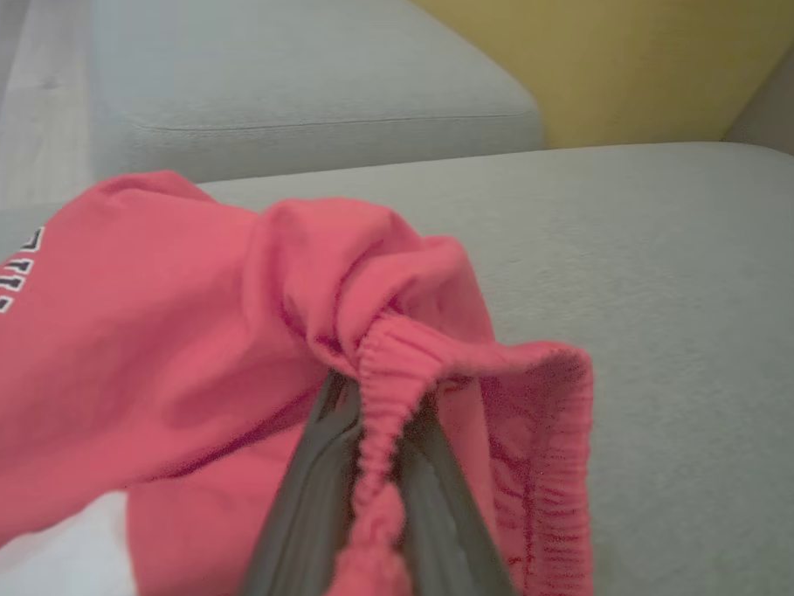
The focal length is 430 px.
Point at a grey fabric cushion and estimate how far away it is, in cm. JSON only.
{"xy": [262, 79], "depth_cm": 44.3}
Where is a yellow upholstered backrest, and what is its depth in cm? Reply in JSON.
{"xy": [643, 60], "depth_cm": 51.4}
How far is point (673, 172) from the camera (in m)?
0.386
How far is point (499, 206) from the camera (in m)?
0.295
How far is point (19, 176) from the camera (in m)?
0.823
